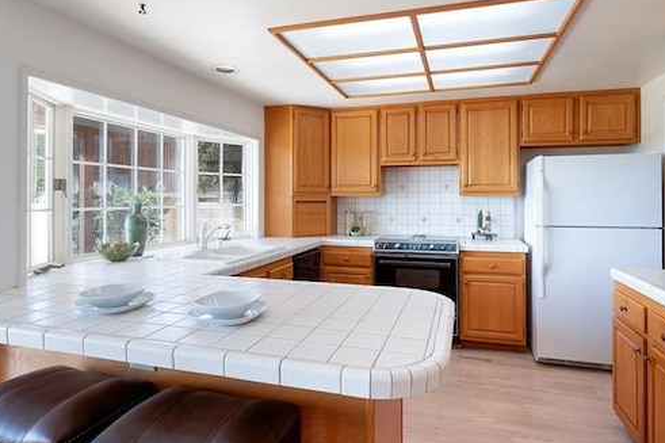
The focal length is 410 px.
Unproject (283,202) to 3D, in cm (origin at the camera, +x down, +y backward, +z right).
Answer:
(-19, -391, -48)

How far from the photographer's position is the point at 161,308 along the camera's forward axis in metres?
1.45

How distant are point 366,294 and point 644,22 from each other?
6.34 feet

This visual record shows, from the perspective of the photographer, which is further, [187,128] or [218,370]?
[187,128]

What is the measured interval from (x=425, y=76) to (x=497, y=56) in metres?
0.52

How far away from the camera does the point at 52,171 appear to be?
2.22 metres

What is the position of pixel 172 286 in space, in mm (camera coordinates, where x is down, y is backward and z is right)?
(282, -1775, -705)

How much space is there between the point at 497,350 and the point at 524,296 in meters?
0.52

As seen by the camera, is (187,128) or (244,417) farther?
(187,128)

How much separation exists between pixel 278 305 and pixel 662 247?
9.60 ft

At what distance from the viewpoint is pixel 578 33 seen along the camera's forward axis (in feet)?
7.06

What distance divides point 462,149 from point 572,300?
1.49 metres

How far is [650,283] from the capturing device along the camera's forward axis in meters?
1.90

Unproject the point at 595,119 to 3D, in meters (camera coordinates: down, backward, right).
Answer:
(-0.85, -3.40, 2.17)

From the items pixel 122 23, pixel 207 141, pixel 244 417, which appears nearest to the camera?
pixel 244 417

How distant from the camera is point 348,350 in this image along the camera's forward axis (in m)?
1.07

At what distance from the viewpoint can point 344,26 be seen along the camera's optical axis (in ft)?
6.60

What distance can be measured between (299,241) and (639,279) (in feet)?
7.84

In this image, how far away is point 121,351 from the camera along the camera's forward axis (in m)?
1.12

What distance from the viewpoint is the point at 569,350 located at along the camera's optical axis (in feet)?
10.4

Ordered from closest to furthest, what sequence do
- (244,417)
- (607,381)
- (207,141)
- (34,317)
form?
(244,417) < (34,317) < (607,381) < (207,141)

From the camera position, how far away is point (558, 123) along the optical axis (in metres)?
3.49

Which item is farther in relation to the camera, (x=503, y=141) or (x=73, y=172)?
(x=503, y=141)
